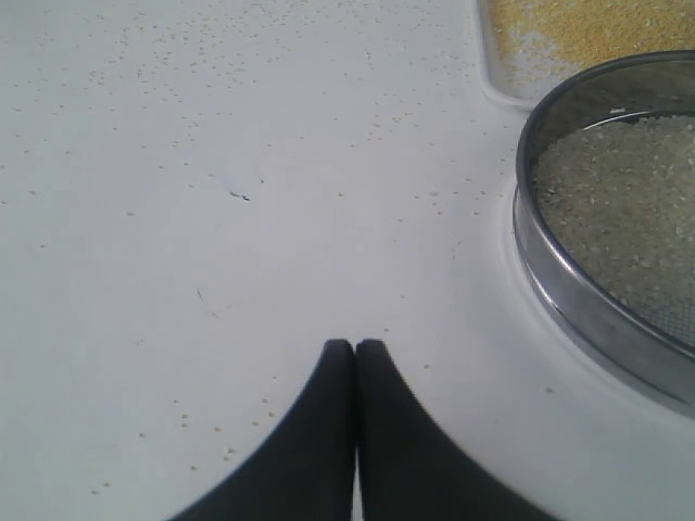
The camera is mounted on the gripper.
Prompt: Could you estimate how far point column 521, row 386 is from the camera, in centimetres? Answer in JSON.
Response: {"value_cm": 23.0}

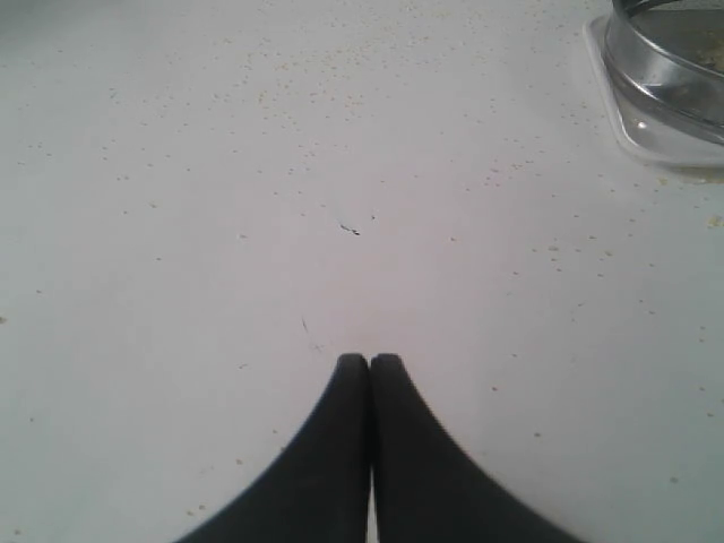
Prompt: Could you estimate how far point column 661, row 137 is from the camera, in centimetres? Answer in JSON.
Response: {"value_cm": 35.8}

